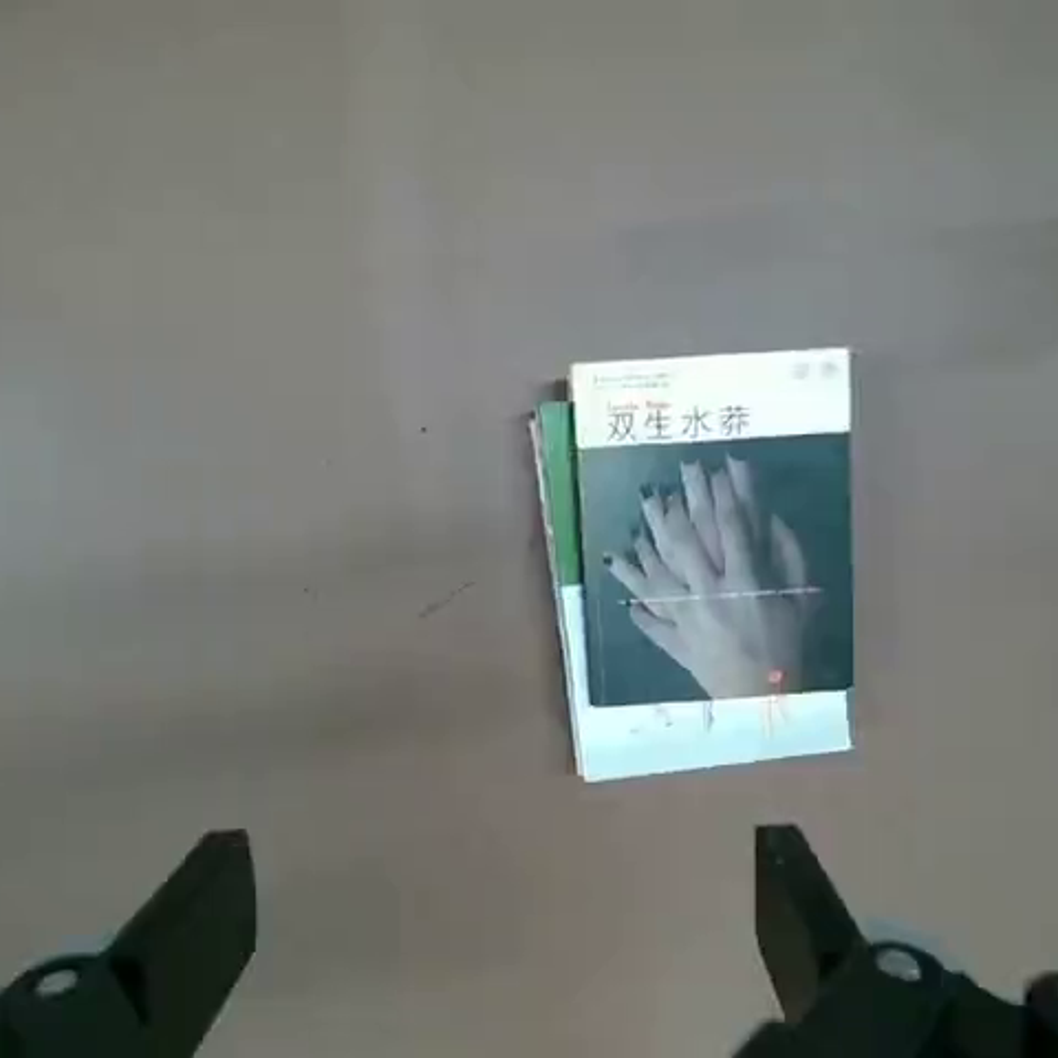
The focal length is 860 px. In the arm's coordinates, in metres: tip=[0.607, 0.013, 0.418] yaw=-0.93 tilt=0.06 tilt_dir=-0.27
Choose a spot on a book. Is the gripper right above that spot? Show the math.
Book: pixel (710, 457)
Spot straight below the gripper: (520, 564)
Gap right in the picture ≈ 0.114 m
Gap up in the picture ≈ 0.070 m
Picture right, in the arm's axes = (cos(yaw), sin(yaw)) = (cos(-0.93), sin(-0.93)) = (0.598, -0.802)
Picture up, in the arm's axes = (-sin(yaw), cos(yaw)) = (0.802, 0.598)
Move = gap right · picture right + gap up · picture up = 0.114 · (0.598, -0.802) + 0.070 · (0.802, 0.598) = (0.124, -0.050) m
New position = tip + move = (0.607, 0.013) + (0.124, -0.050) = (0.731, -0.037) m
Length of the move = √(0.124² + (-0.050)²) = 0.134 m
Lined up (within 0.02 m)? 0.134 ≥ 0.02, so no
